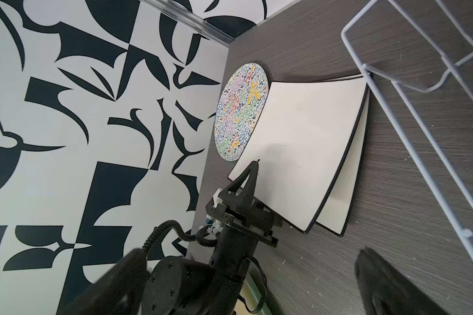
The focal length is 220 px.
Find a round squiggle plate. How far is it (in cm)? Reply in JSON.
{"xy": [241, 112], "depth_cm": 59.4}
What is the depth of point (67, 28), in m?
0.561
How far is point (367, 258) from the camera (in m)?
0.086
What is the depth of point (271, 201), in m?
0.376
